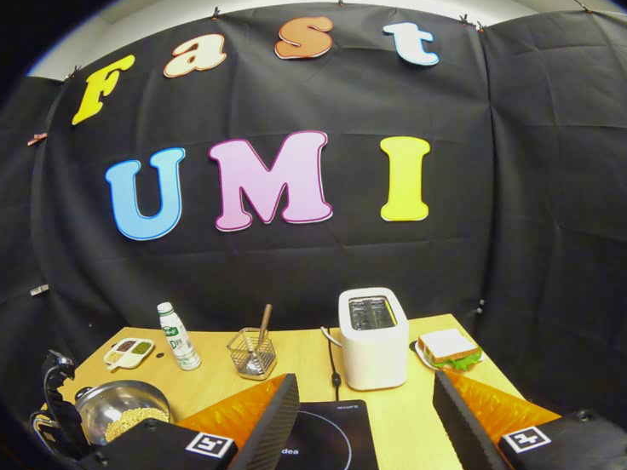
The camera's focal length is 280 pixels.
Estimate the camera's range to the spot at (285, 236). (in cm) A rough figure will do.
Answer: 90
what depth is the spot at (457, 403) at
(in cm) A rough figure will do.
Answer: 8
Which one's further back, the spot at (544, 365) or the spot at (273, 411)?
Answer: spot at (544, 365)
